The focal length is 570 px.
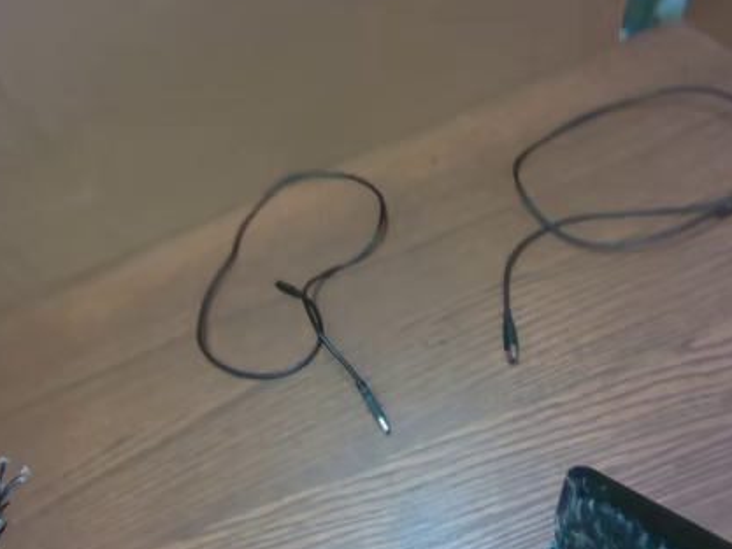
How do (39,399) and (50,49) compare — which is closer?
(50,49)

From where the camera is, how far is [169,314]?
0.641m

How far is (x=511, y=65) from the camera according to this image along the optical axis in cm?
72.1

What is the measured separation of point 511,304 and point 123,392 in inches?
16.28

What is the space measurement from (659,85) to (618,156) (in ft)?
0.381

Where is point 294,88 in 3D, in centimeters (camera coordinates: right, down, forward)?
(-8.2, -20.8, 63.6)

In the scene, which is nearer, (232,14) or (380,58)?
(232,14)

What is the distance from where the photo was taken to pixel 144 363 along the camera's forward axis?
608 millimetres

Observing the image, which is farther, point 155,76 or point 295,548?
point 155,76

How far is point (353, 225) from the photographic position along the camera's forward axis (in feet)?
2.173

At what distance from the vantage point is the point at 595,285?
556 mm

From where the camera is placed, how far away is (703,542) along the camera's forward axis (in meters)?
0.074

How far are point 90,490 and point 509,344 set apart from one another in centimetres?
42.9

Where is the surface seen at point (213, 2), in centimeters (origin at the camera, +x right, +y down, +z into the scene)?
(-14.8, -26.3, 53.8)

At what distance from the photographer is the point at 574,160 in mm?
649

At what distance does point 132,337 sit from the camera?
632 millimetres

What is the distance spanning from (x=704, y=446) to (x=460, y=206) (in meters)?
0.312

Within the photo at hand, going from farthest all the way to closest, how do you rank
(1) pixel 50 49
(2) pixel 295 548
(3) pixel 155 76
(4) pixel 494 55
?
1. (4) pixel 494 55
2. (3) pixel 155 76
3. (1) pixel 50 49
4. (2) pixel 295 548

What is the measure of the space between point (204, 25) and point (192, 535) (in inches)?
19.15

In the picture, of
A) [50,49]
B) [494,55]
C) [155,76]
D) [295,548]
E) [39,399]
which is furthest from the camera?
[494,55]

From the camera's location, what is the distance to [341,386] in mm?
545

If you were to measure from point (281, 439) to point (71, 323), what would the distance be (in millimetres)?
334

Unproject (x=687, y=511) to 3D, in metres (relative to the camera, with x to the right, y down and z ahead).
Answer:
(0.226, 0.169, 0.437)
